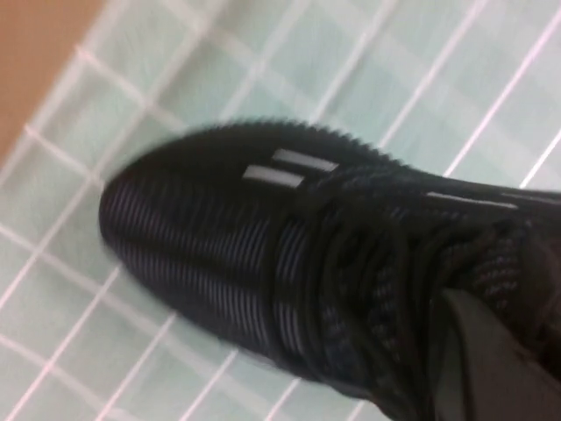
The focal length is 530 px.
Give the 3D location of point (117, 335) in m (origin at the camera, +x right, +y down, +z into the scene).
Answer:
(-0.090, 0.067, 0.301)

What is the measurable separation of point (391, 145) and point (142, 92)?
137 mm

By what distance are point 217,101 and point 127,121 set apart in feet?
0.16

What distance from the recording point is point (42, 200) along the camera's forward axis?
0.957 feet

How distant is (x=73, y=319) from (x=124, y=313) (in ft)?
0.09

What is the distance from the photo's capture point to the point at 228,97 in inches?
11.18

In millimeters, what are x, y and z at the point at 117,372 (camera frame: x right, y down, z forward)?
(-91, 88, 302)

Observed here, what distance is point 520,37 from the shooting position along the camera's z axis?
0.29 m

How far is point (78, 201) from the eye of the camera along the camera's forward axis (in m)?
0.29

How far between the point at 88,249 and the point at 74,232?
0.01 meters

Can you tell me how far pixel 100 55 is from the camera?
280 mm

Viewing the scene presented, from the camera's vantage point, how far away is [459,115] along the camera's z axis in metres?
0.29

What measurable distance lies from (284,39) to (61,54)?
11.6 centimetres

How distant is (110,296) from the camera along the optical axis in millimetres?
298

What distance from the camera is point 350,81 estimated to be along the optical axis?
284mm

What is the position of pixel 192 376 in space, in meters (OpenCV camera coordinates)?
(-0.048, 0.091, 0.304)

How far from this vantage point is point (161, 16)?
27.6cm

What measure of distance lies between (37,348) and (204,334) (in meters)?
0.09
